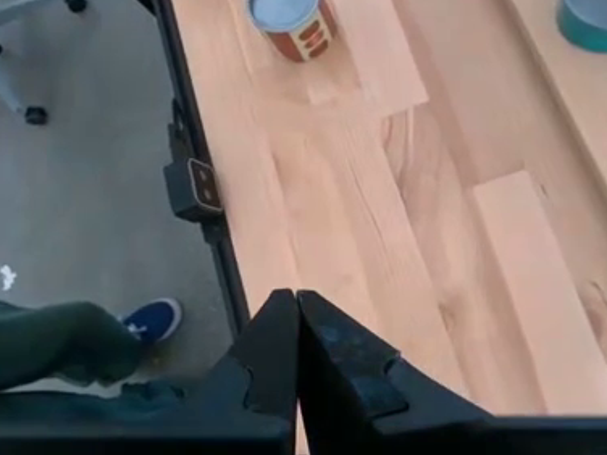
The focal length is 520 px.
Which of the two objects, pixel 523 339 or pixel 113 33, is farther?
pixel 113 33

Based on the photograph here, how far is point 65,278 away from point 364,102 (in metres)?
1.290

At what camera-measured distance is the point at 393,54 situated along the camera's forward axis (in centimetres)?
44.8

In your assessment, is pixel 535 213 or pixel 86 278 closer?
pixel 535 213

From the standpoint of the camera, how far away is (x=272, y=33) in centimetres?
42.2

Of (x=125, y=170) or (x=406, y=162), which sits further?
(x=125, y=170)

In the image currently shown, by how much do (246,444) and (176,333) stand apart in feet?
4.552

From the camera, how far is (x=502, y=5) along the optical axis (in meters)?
0.430

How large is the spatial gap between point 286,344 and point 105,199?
1515 millimetres

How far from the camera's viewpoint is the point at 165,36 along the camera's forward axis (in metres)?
0.514

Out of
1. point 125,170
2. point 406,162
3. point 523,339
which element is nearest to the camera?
point 523,339

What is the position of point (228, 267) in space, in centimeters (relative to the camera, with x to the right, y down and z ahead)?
(-6.7, 3.5, 45.7)

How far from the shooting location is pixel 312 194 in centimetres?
44.7

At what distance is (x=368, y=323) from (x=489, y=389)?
9.6cm

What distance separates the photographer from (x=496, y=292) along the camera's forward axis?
0.399 meters

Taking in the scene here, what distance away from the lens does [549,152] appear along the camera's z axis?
0.405 meters

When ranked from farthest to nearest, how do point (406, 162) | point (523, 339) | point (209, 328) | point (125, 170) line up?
point (125, 170), point (209, 328), point (406, 162), point (523, 339)

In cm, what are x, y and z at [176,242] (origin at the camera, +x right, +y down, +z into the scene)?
(-34.5, 4.2, 139.9)

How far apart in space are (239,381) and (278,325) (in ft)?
0.066

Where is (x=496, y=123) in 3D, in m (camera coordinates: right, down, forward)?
(0.146, -0.080, 0.418)

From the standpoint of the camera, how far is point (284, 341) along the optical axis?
0.264 ft

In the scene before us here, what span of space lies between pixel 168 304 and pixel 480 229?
1.047m

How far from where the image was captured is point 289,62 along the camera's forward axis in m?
0.472
